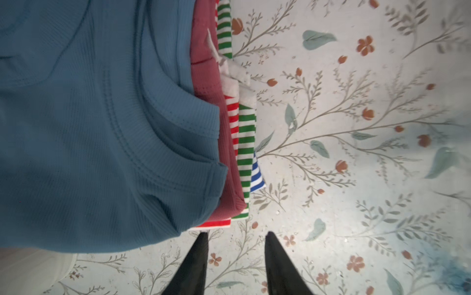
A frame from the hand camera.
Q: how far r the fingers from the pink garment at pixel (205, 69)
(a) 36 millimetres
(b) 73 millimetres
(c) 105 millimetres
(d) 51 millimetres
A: c
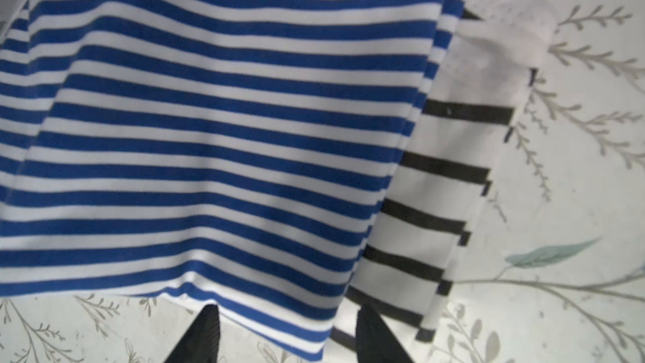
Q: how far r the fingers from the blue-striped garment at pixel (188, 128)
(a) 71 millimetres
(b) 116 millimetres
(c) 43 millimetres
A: a
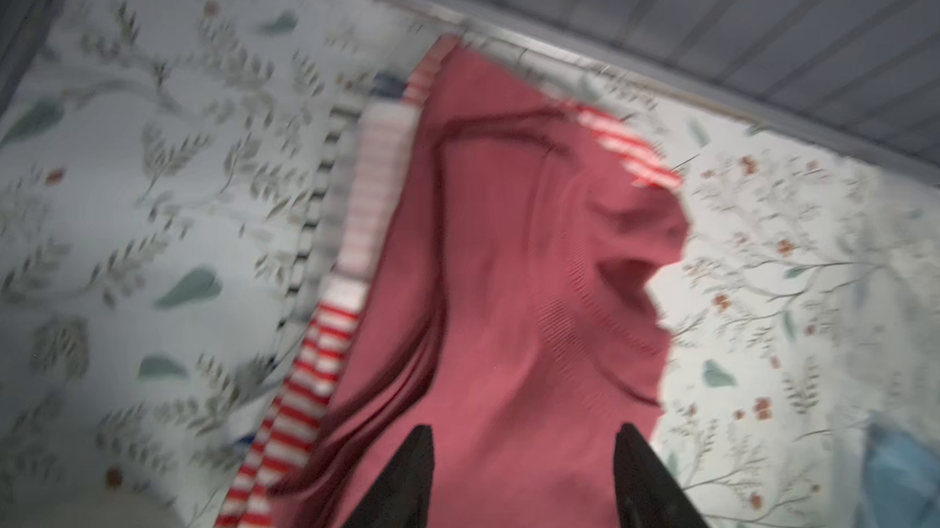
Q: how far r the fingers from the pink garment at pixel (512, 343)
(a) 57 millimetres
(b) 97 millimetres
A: b
